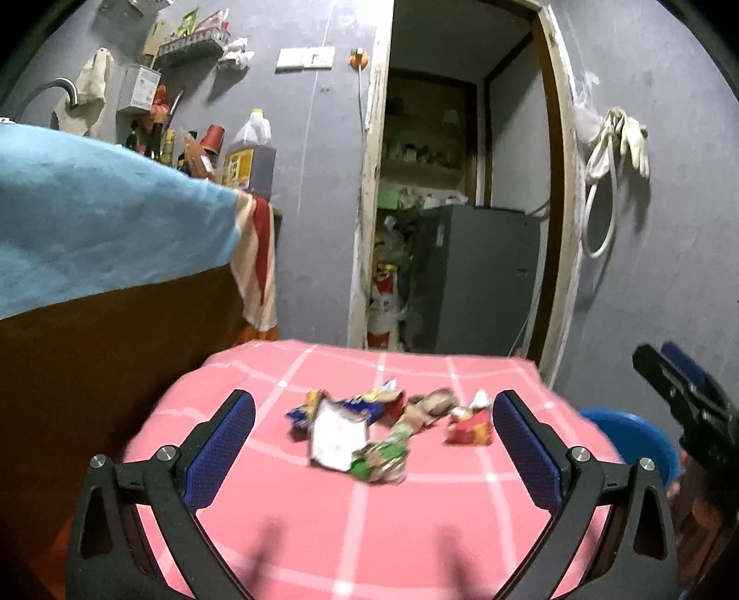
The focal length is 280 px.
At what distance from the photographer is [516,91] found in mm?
1183

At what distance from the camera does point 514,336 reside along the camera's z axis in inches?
49.41

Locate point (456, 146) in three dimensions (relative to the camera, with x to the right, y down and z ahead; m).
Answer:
(0.649, -1.259, 1.832)

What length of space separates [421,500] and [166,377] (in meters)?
0.29

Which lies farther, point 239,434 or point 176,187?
point 176,187

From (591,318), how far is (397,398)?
95.6 cm

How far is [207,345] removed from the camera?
0.37 meters

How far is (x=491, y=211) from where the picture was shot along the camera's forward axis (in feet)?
3.59

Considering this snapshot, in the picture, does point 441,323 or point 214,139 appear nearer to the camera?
point 214,139

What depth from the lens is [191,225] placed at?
26.9 centimetres

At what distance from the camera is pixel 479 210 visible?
3.564 ft

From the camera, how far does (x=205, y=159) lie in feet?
1.74

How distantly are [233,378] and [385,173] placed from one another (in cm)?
193.4

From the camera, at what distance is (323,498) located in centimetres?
16.6

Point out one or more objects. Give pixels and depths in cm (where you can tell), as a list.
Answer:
- blue basin (632,443)
- desk (369,530): 14.2 cm

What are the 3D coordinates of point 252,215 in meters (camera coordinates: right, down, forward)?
(-0.219, -0.176, 0.468)

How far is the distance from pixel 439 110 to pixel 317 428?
2.33 meters

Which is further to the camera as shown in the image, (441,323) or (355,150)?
(441,323)
